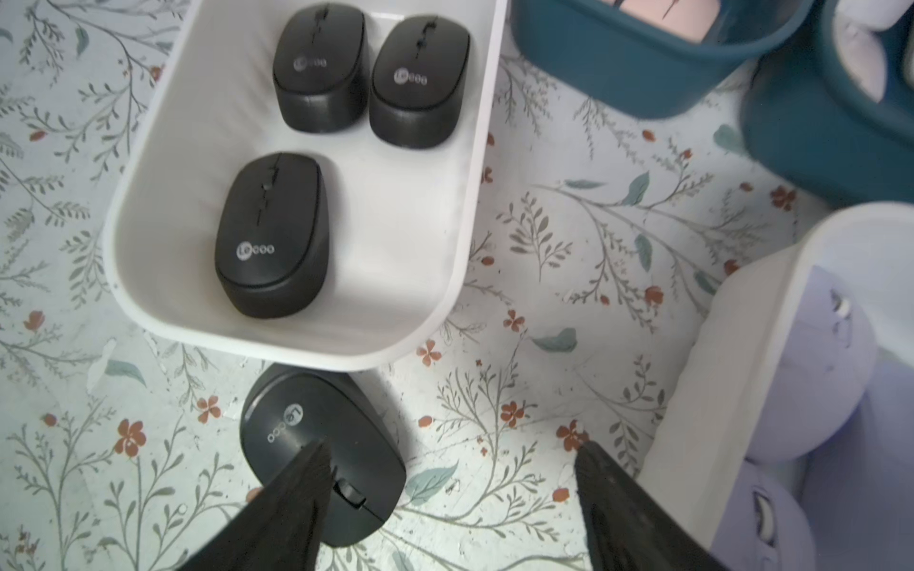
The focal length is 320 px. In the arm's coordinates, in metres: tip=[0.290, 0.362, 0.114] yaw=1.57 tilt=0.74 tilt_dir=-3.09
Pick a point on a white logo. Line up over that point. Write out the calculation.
White logo: at (401, 76)
Where the gripper would land: (462, 421)
Offset right in the picture ≈ -0.037 m
Offset up in the picture ≈ 0.193 m
Picture right, in the arm's axes = (cos(yaw), sin(yaw)) = (cos(1.57), sin(1.57)) = (0.001, 1.000)
Picture up, in the arm's axes = (-sin(yaw), cos(yaw)) = (-1.000, 0.001)
Move = offset right × picture right + offset up × picture up = -0.037 × (0.001, 1.000) + 0.193 × (-1.000, 0.001) = (-0.193, -0.037) m
New position = tip + move = (0.290, 0.362) + (-0.193, -0.037) = (0.097, 0.325) m
Length of the move = √((-0.193)² + (-0.037)²) = 0.197 m
Lined up to begin with (within 0.02 m)? 0.197 ≥ 0.02, so no
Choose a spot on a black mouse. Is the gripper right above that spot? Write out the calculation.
Black mouse: at (303, 405)
Where the gripper would land: (462, 421)
Offset right in the picture ≈ -0.079 m
Offset up in the picture ≈ 0.009 m
Picture right, in the arm's axes = (cos(yaw), sin(yaw)) = (cos(1.57), sin(1.57)) = (0.001, 1.000)
Picture up, in the arm's axes = (-sin(yaw), cos(yaw)) = (-1.000, 0.001)
Move = offset right × picture right + offset up × picture up = -0.079 × (0.001, 1.000) + 0.009 × (-1.000, 0.001) = (-0.009, -0.079) m
New position = tip + move = (0.290, 0.362) + (-0.009, -0.079) = (0.281, 0.283) m
Length of the move = √((-0.009)² + (-0.079)²) = 0.080 m
Lined up (within 0.02 m)? 0.080 ≥ 0.02, so no
